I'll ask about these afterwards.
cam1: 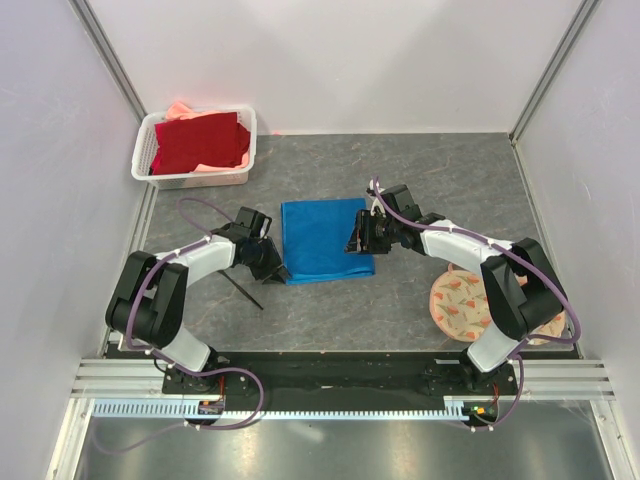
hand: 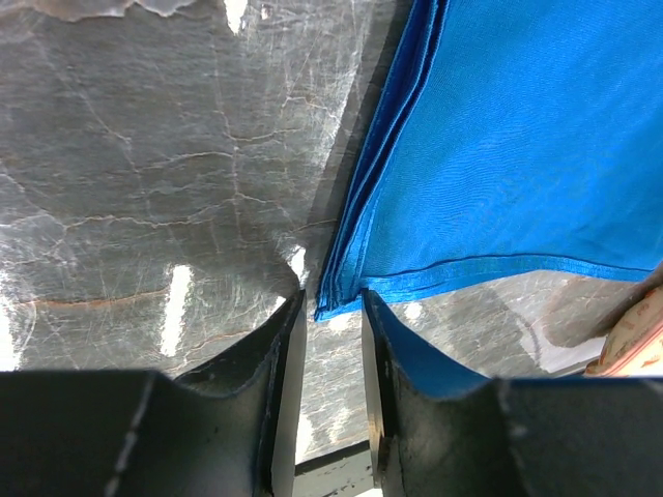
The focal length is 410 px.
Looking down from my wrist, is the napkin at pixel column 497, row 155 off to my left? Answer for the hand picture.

No.

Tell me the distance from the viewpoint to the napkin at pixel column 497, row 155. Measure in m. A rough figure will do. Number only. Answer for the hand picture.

0.15

